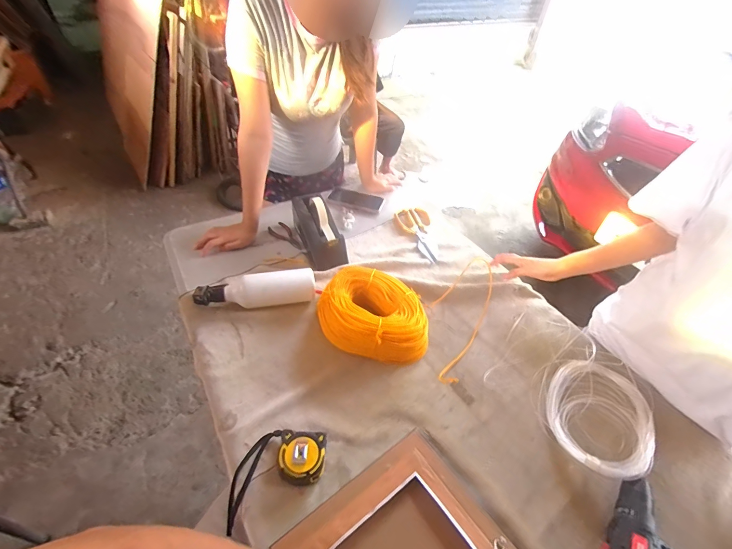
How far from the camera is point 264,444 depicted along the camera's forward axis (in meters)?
0.524

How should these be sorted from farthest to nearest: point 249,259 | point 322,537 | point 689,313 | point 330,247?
point 249,259 → point 330,247 → point 689,313 → point 322,537

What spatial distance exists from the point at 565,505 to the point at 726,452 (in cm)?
31.4

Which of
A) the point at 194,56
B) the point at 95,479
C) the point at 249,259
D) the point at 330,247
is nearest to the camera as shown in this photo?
the point at 330,247

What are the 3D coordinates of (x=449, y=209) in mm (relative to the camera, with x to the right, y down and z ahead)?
(609, -472, 2486)

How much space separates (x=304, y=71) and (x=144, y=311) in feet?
4.650

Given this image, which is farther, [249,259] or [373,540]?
[249,259]

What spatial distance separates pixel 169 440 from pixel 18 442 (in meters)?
0.514

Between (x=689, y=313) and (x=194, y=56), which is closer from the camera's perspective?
(x=689, y=313)

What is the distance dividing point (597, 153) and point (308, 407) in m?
1.830

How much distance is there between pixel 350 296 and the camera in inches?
26.91

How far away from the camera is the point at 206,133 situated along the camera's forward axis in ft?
8.228

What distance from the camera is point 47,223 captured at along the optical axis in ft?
7.132

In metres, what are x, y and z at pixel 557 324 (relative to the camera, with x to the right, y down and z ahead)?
(0.406, 0.105, 0.723)

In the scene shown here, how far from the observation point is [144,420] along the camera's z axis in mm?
1272

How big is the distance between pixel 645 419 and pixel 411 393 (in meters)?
0.379

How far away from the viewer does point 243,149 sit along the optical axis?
30.88 inches

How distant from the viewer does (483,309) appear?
731 mm

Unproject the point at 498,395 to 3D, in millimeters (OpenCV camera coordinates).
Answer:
(237, 216, 613)

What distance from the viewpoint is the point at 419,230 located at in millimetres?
952

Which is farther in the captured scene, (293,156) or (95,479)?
(95,479)

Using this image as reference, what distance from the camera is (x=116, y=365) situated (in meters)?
1.435

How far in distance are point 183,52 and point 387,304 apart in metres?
2.194
